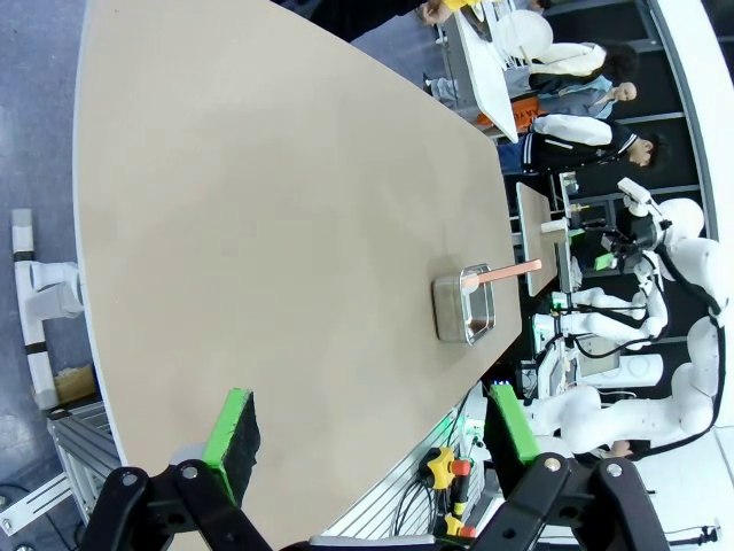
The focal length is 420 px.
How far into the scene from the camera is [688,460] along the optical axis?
8.291 ft

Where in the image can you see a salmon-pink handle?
[510, 272]

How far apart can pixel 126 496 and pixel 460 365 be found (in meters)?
0.719

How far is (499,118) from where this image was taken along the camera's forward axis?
1380 mm

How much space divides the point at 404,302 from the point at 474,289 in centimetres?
19.4

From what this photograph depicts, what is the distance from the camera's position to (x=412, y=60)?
9.416ft

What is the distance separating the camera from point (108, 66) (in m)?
0.242

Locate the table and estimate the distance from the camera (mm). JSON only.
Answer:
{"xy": [254, 207], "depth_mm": 368}

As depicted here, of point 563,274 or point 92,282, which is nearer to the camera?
point 92,282

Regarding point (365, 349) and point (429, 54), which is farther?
point (429, 54)

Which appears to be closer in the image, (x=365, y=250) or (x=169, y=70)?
(x=169, y=70)

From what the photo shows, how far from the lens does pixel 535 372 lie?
2086mm

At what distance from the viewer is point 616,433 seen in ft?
2.877

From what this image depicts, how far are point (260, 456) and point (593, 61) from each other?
3.055m

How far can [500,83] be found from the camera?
1.499 m

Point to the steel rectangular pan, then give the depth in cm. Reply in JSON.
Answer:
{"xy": [450, 310], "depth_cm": 65.6}

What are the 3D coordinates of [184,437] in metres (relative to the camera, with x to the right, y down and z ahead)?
(-0.138, 0.118, 0.281)

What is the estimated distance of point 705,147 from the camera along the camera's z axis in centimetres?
318.0

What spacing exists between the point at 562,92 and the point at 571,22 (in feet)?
7.494

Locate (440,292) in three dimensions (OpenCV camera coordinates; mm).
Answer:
(121, 17, 667)
